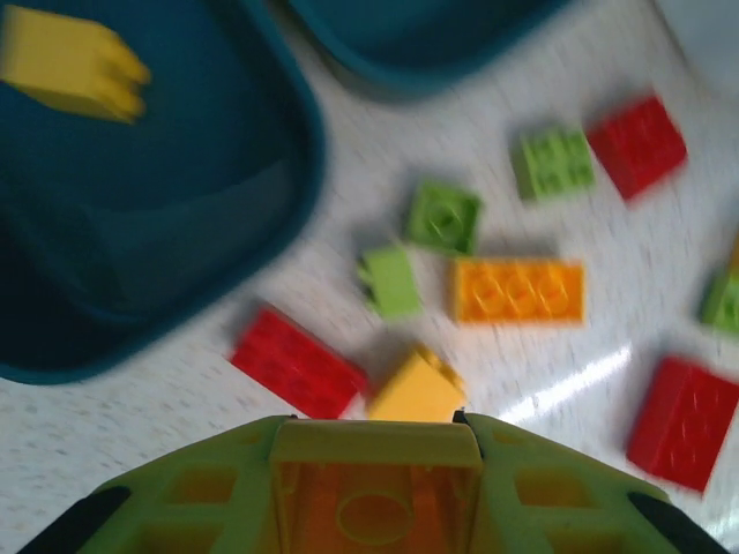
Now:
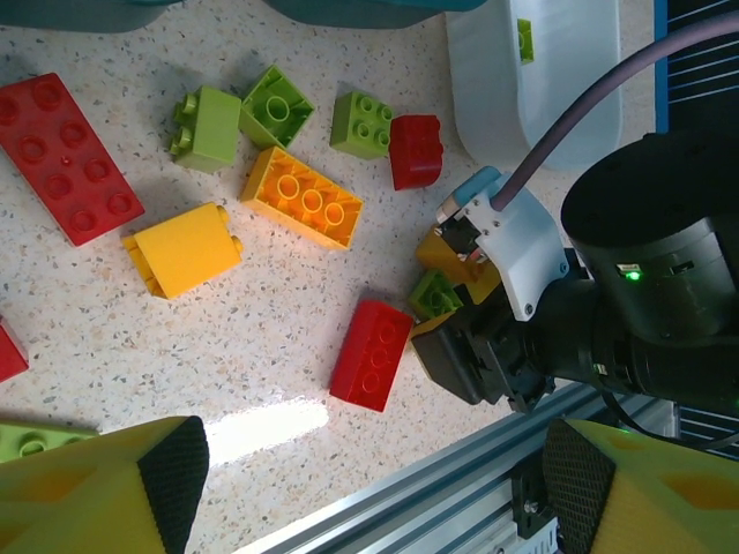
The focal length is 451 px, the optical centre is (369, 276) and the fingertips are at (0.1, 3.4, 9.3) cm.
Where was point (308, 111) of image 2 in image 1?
[478, 202]
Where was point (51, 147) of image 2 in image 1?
[285, 365]
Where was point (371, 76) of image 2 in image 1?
[542, 92]
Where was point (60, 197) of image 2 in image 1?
[306, 398]
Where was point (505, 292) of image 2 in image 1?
out of view
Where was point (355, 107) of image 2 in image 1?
[532, 160]
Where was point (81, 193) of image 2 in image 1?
[318, 388]
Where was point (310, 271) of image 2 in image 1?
[550, 349]
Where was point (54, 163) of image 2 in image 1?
[292, 376]
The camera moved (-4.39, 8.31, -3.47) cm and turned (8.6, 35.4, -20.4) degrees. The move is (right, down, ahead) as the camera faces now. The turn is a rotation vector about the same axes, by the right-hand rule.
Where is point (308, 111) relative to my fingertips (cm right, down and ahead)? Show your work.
In image 1: (478, 202)
Lens distortion: small
With the camera's turn undone = (478, 202) rotated by (-8.6, -35.4, 20.4) degrees = (202, 262)
Parallax in y = 262 - 111 = 151 px
Pixels from centre = 262 - 276 = -14 px
Depth = (focal length * move down - pixels from centre * move ahead) / parallax = (451 * 8.31 - (-14) * (-3.47)) / 151 = (3747.81 - 48.58) / 151 = 3699.23 / 151 = 24.5 cm
Right of the camera = (x - centre x) * depth / focal length = (308 - 369) * 24.5 / 451 = -3.3 cm
Down from the camera = (y - centre y) * depth / focal length = (111 - 276) * 24.5 / 451 = -9.0 cm
From the fingertips = (right, down, depth) - fingertips = (-3.3, -9.0, 24.5) - (0.1, 3.4, 9.3) = (-3.4, -12.4, 15.2) cm
Would the fingertips close on that exact spot? no
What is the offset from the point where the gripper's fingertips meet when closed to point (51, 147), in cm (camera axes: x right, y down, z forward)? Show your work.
In image 1: (285, 365)
Lens distortion: small
With the camera's turn undone = (285, 365) rotated by (-8.6, -35.4, 20.4) degrees = (-170, 376)
Parallax in y = 376 - 147 = 229 px
Pixels from centre = 376 - 276 = 100 px
Depth = (focal length * move down - pixels from centre * move ahead) / parallax = (451 * 8.31 - 100 * (-3.47)) / 229 = (3747.81 - (-347)) / 229 = 4094.81 / 229 = 17.9 cm
Right of the camera ~ -12.8 cm
Down from the camera ~ -5.2 cm
From the fingertips = (right, down, depth) - fingertips = (-12.8, -5.2, 17.9) - (0.1, 3.4, 9.3) = (-12.9, -8.6, 8.6) cm
Would the fingertips close on that exact spot? no
